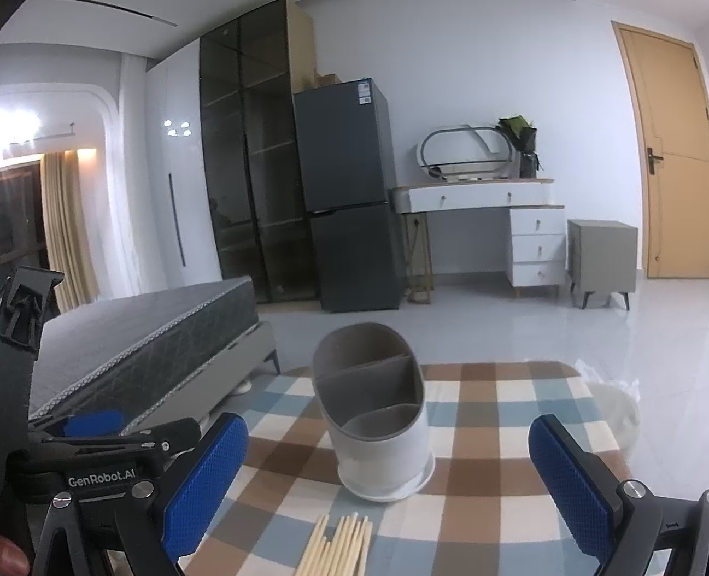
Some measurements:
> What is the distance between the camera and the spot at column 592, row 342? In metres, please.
Around 1.20 m
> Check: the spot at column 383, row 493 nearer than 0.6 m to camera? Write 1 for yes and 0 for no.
1
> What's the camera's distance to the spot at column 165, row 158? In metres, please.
Around 2.30 m
